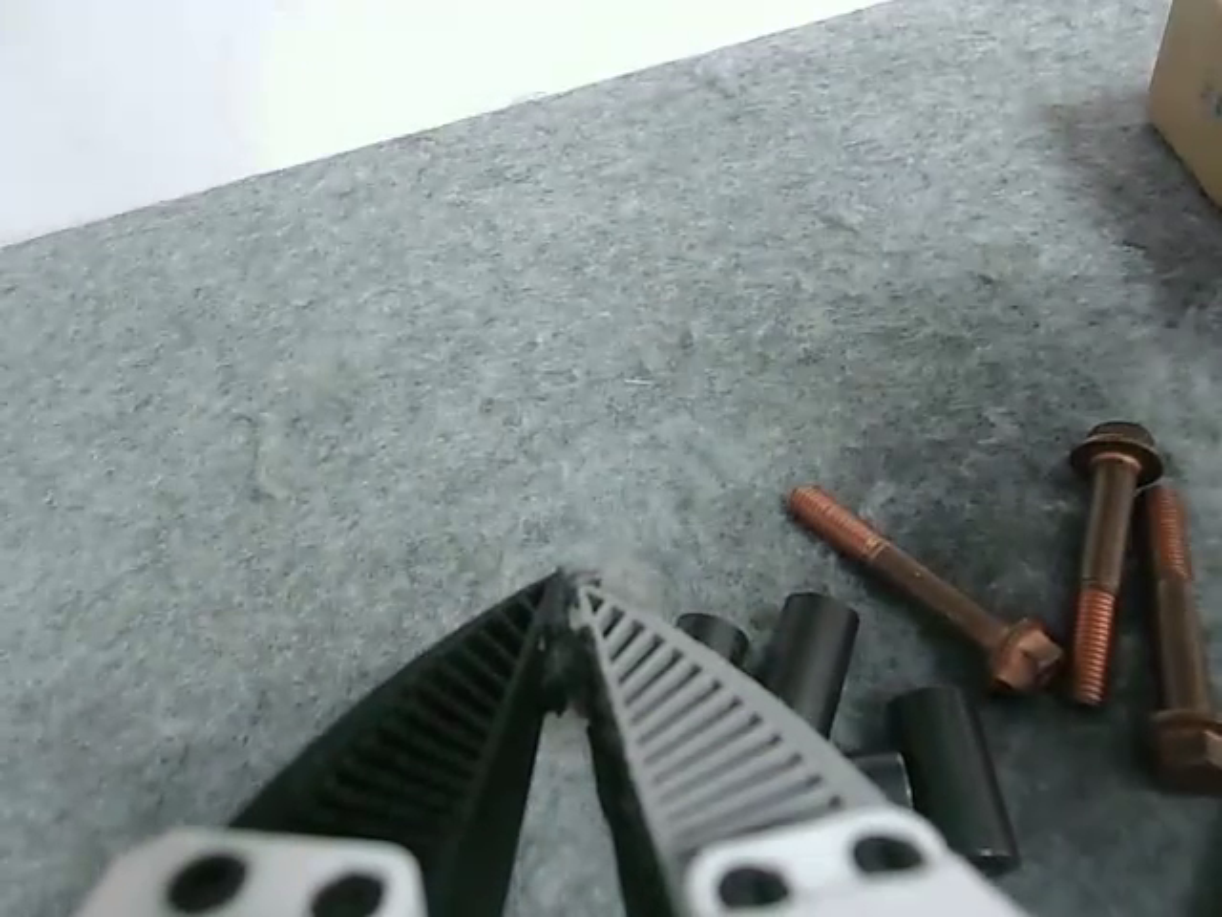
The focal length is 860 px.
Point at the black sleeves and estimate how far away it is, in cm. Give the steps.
Location: (812, 660)
Endpoints: (765, 649), (846, 671)
Apparent size = √((846 - 765)² + (671 - 649)²) = 84 px
Real size ≈ 1.8 cm
Distance from the camera = focal length · real size / apparent size = 860 · 1.8 / 84 = 18.4 cm
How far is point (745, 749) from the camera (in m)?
0.091
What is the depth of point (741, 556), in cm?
22.5
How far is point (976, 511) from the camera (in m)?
0.220
